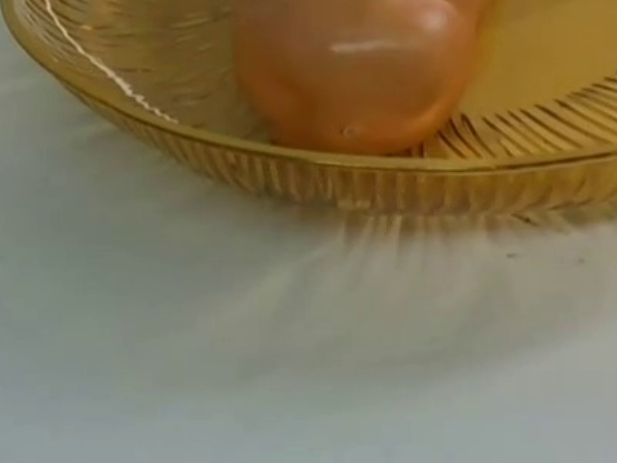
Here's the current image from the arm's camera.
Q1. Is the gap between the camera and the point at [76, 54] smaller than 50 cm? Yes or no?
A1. Yes.

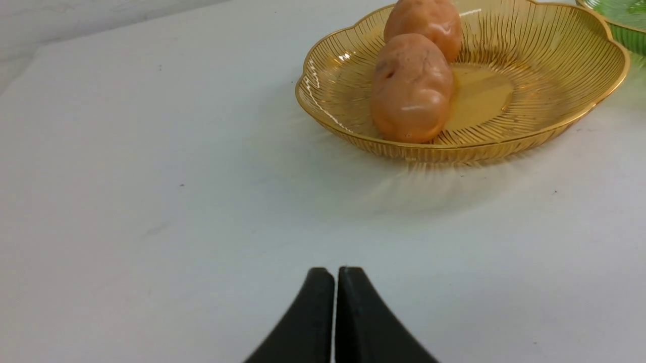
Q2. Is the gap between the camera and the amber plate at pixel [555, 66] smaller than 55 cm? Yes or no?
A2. Yes.

